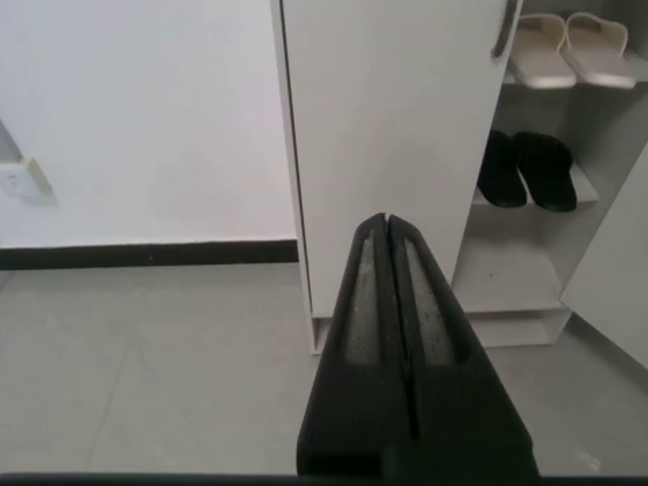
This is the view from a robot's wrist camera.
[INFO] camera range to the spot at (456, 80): 46.3cm
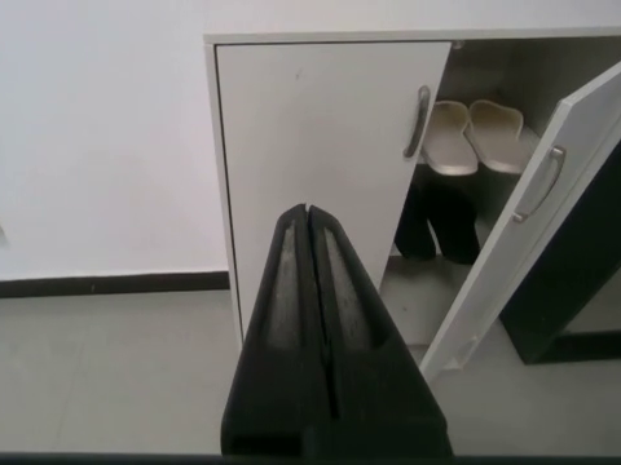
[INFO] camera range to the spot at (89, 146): 73.3cm
